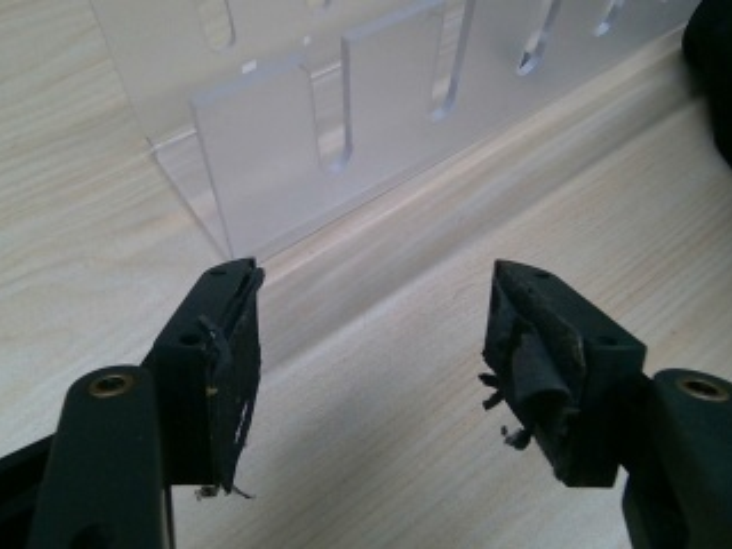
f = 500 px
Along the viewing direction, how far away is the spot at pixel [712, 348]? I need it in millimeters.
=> Estimated at 155 mm.
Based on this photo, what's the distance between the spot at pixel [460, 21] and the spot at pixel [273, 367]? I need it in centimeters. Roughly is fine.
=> Approximately 11 cm.
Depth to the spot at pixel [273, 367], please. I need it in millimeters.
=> I'd say 139 mm.
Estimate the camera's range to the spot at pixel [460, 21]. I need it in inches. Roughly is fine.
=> The camera is 5 in from the spot at pixel [460, 21].
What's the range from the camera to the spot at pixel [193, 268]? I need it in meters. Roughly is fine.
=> The camera is 0.15 m from the spot at pixel [193, 268].
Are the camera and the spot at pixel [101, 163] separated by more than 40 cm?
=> nope
